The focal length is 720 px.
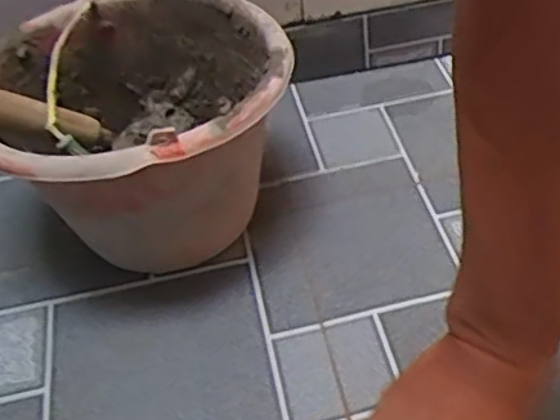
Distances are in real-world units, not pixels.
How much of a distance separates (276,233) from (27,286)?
10.12 inches

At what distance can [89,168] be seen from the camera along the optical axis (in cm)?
56.9

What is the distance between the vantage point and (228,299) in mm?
712

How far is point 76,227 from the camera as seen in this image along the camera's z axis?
2.238 ft

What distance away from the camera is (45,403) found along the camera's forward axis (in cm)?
65.4

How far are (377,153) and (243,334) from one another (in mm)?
288

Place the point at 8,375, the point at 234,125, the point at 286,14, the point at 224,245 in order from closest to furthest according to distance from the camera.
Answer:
the point at 234,125 → the point at 8,375 → the point at 224,245 → the point at 286,14

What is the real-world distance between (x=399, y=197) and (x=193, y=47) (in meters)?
0.273

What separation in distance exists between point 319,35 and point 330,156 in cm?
15.5

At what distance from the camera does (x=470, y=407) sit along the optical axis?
0.377 m

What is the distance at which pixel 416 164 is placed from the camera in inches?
31.85

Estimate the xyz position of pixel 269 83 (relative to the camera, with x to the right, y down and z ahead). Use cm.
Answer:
(-0.9, -11.0, 62.8)

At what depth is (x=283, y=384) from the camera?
2.093 feet

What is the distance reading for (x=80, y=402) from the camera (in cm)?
65.1

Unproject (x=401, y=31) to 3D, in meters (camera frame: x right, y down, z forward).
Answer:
(0.157, -0.232, 0.922)

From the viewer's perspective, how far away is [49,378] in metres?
0.674

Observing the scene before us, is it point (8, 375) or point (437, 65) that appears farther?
point (437, 65)

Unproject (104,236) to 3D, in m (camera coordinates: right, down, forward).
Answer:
(-0.159, 0.024, 0.674)

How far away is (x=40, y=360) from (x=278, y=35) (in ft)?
1.230

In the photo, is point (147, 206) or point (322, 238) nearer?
point (147, 206)

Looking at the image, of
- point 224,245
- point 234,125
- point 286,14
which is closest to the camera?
point 234,125

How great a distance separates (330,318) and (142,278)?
0.654ft

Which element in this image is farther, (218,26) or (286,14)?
(286,14)
